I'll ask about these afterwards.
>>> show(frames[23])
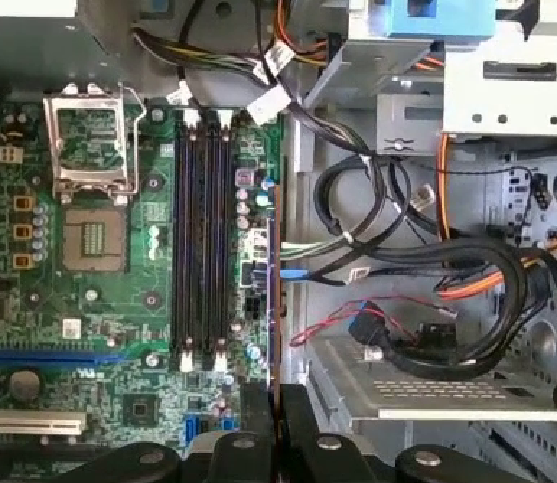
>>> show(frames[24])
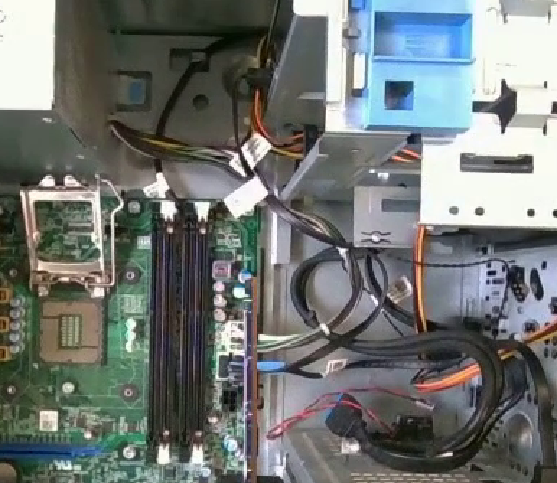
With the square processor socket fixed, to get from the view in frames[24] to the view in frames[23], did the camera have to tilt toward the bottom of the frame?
Yes
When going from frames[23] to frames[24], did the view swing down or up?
Up
